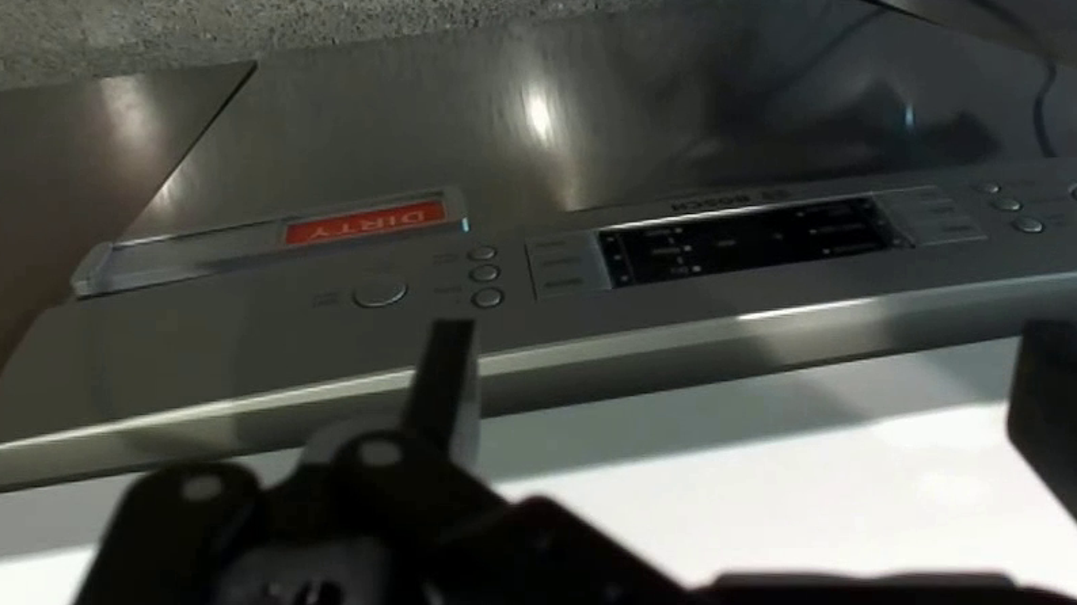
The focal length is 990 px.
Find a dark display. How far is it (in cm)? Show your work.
Pixel: (706, 246)
Endpoints: (606, 260), (885, 222)
Size in pixels = sqrt((885 - 606)^2 + (260 - 222)^2) = 282 px
True size ≈ 11.6 cm
Distance from the camera = focal length * true size / size in pixels = 990 * 11.6 / 282 = 40.7 cm
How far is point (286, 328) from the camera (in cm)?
37.8
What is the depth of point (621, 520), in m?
0.327
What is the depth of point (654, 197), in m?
0.501
